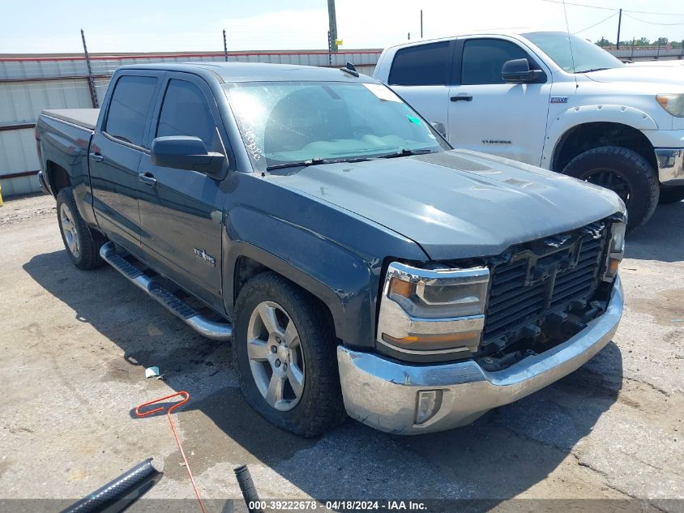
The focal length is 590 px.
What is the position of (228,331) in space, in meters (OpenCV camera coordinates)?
(-0.67, 0.44, 3.50)

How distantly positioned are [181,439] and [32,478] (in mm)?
712

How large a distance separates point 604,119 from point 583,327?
3.38 metres

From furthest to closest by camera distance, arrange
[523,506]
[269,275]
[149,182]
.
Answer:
1. [149,182]
2. [269,275]
3. [523,506]

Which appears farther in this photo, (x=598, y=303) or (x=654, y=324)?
(x=654, y=324)

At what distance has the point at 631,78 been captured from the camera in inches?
231

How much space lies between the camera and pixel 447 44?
7.01 meters

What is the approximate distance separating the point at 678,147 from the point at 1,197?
32.3ft

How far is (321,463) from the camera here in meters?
2.86

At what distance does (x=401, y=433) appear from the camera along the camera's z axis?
2615mm

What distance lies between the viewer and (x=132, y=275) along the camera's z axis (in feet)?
15.0

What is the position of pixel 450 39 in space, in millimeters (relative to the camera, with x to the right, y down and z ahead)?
(1285, -2580, 6993)

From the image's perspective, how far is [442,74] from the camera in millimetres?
7087

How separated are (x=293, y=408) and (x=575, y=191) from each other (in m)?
1.92

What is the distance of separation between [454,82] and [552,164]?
157 cm

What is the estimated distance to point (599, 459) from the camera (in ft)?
9.26

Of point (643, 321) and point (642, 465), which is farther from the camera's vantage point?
point (643, 321)

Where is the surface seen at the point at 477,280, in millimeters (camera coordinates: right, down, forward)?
(568, 98, 2465)

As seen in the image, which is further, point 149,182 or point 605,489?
point 149,182

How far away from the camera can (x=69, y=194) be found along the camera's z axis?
5670mm

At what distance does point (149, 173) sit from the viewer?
3970mm

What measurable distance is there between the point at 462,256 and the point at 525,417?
1.21 metres

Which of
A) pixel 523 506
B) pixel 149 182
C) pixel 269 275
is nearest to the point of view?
pixel 523 506
